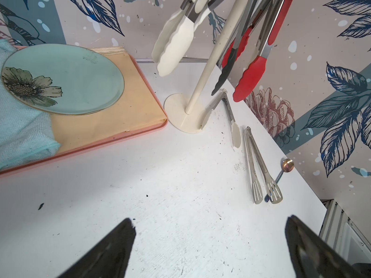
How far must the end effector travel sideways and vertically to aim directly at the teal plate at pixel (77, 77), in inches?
left: 11.7, then up: 1.5
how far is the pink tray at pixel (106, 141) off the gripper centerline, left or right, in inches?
left: 8.1
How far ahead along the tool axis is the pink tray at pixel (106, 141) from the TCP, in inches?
8.6
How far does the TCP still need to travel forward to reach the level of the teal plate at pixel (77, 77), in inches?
12.3
